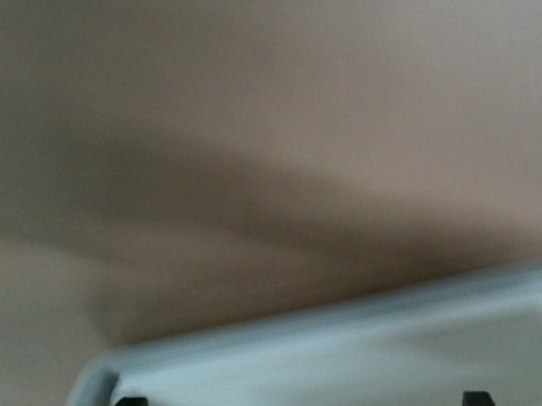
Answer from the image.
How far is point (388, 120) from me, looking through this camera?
about 224 millimetres

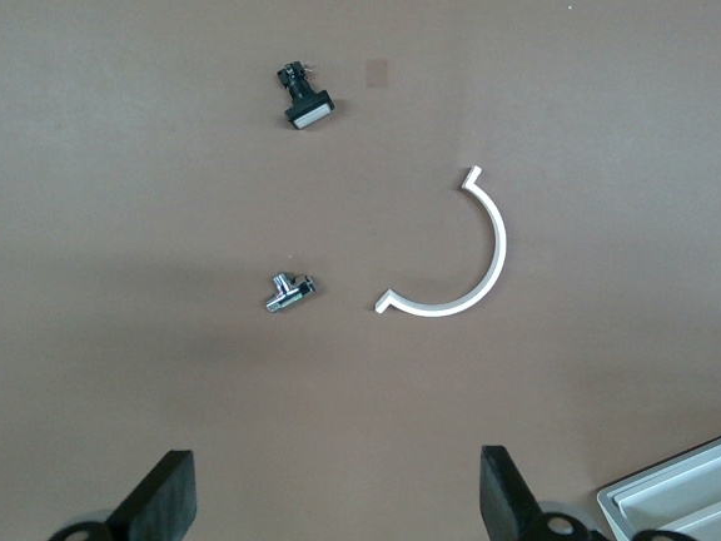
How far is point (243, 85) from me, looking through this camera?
about 533 millimetres

